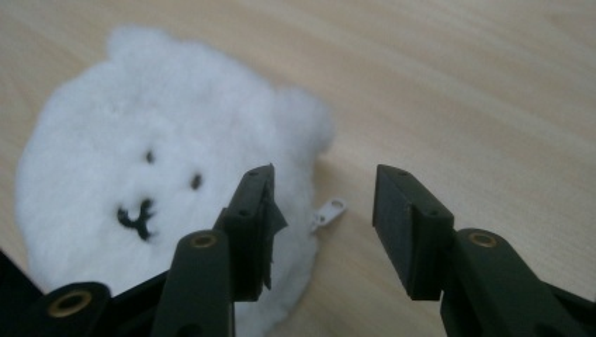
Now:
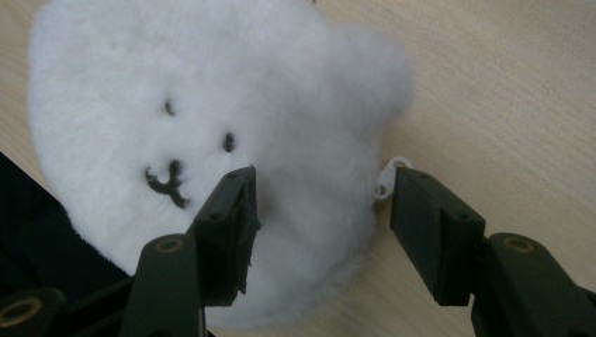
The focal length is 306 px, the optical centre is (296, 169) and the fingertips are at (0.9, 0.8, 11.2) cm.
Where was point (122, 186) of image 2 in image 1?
[94, 221]
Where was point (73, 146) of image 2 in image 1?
[56, 187]
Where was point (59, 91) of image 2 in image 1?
[57, 143]
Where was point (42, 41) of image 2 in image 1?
[56, 105]
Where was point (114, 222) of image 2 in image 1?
[77, 255]
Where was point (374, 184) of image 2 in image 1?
[315, 214]
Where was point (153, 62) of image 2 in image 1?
[144, 121]
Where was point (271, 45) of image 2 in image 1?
[235, 104]
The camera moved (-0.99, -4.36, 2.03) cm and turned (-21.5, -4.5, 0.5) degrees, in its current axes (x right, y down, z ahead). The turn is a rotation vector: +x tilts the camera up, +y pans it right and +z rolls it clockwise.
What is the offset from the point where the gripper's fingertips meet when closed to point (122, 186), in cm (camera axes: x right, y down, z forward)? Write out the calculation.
In image 1: (94, 221)
Lens distortion: small
With the camera's turn undone = (94, 221) rotated by (21.5, 4.5, -0.5) degrees = (126, 107)
Disparity in y = 107 - 186 = -79 px
Pixels from centre = 107 - 169 = -62 px
Depth = (focal length × move down - pixels from centre × move ahead) / disparity = (306 × (-4.36) - (-62) × 2.03) / (-79) = (-1334.16 - (-125.86)) / (-79) = -1208.3 / (-79) = 15.3 cm
Right of the camera = (x - centre x) × depth / focal length = (122 - 296) × 15.3 / 306 = -8.7 cm
Down from the camera = (y - centre y) × depth / focal length = (186 - 169) × 15.3 / 306 = 0.9 cm
Offset = (right, down, depth) - fingertips = (-8.7, 0.9, 15.3) - (0.9, 0.8, 11.2) = (-9.6, 0.1, 4.1) cm
Between the fingers? no
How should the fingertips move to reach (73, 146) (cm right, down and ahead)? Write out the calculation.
In image 1: (56, 187)
Lens distortion: small
With the camera's turn undone = (56, 187) rotated by (21.5, 4.5, -0.5) degrees = (82, 73)
Disparity in y = 73 - 146 = -73 px
Pixels from centre = 73 - 169 = -96 px
Depth = (focal length × move down - pixels from centre × move ahead) / disparity = (306 × (-4.36) - (-96) × 2.03) / (-73) = (-1334.16 - (-194.88)) / (-73) = -1139.28 / (-73) = 15.6 cm
Right of the camera = (x - centre x) × depth / focal length = (73 - 296) × 15.6 / 306 = -11.4 cm
Down from the camera = (y - centre y) × depth / focal length = (146 - 169) × 15.6 / 306 = -1.2 cm
Offset = (right, down, depth) - fingertips = (-11.4, -1.2, 15.6) - (0.9, 0.8, 11.2) = (-12.3, -2.0, 4.4) cm
Between the fingers? no
